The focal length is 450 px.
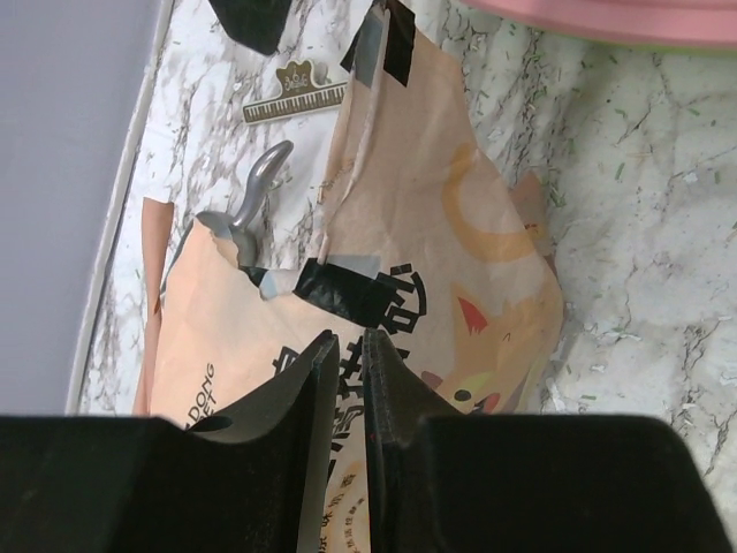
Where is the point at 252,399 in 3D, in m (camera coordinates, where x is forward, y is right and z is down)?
(0.088, -0.023, 0.023)

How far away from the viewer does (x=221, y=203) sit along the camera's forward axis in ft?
1.549

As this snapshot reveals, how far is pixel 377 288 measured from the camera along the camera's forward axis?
0.560 feet

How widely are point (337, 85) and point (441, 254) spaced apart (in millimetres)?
255

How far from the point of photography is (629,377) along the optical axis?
27.7 centimetres

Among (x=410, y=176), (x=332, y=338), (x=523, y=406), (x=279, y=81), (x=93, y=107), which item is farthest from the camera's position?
(x=93, y=107)

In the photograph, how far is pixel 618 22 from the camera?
0.203 m

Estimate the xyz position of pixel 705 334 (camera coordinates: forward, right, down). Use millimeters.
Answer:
(257, 192, 30)

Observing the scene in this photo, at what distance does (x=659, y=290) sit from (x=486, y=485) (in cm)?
29.0

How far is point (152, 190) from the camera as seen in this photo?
21.13 inches

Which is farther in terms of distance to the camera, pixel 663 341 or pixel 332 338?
pixel 663 341

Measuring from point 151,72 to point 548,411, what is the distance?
1.867 ft

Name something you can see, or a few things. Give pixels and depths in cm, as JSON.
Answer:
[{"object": "small comb-like strip", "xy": [294, 92], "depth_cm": 40.3}]

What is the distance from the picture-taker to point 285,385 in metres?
0.094

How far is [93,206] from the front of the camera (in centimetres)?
58.2

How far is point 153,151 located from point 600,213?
492 mm

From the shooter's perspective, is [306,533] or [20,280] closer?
[306,533]

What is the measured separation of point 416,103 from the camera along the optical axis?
6.46 inches
